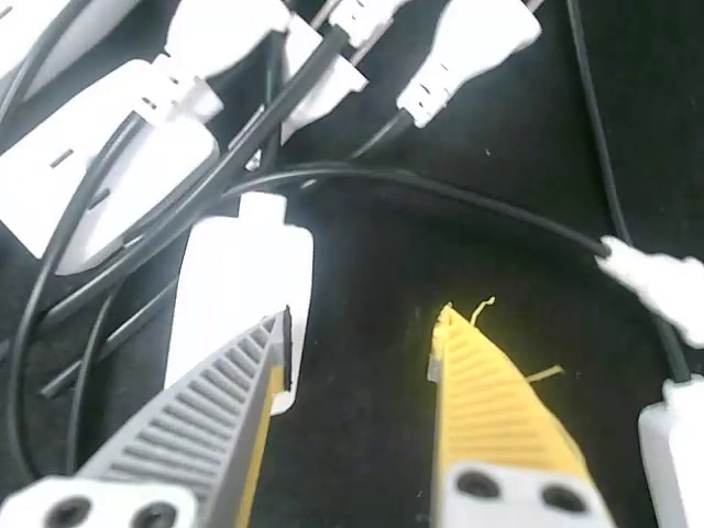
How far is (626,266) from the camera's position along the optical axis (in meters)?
0.14

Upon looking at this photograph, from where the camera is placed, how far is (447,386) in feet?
0.33

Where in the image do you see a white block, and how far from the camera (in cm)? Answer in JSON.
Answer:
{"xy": [237, 298], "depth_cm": 12.5}

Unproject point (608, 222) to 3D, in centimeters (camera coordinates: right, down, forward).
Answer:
(8.2, -1.0, 15.3)

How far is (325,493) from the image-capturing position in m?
0.16

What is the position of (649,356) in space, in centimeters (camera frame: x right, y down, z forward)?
(9.9, 3.2, 16.1)

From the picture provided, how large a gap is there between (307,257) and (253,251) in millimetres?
14

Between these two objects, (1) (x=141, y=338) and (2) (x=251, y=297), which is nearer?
(2) (x=251, y=297)

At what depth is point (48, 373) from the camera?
145mm

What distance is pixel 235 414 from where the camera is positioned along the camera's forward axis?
0.304 ft

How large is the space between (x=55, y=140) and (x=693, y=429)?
0.19 m

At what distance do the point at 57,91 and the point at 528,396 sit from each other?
134 mm

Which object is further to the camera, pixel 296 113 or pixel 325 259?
pixel 325 259

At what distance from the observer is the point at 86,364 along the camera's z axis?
5.45 inches

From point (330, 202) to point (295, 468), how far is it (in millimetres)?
83

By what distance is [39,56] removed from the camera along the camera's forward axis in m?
0.11

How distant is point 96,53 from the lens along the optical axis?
0.432ft
